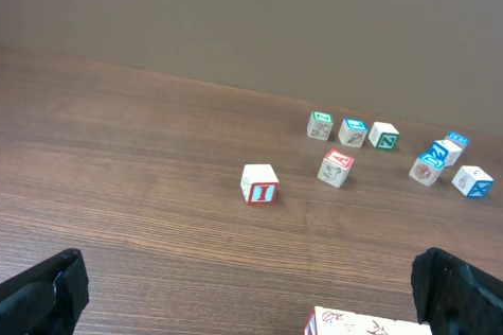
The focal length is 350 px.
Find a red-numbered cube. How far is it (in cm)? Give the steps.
Location: (258, 179)
Edge pixels: (259, 164), (259, 204)
Size in the image = 204 - 164 = 40 px
Physical size ~ 4.1 cm
Distance = focal length * physical size / size in the image = 350 * 4.1 / 40 = 35.9 cm
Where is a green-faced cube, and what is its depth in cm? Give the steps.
Location: (383, 137)
Edge pixels: (370, 131), (398, 140)
Size in the image = sqrt((398 - 370)**2 + (140 - 131)**2) = 29 px
Physical size ~ 4.2 cm
Distance = focal length * physical size / size in the image = 350 * 4.2 / 29 = 50.7 cm
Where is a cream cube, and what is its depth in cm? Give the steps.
Location: (336, 165)
Edge pixels: (328, 183), (342, 154)
Size in the image = sqrt((342 - 328)**2 + (183 - 154)**2) = 32 px
Physical size ~ 3.8 cm
Distance = focal length * physical size / size in the image = 350 * 3.8 / 32 = 41.6 cm
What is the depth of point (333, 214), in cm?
37.2
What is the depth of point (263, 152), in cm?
45.2
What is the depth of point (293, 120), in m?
0.549
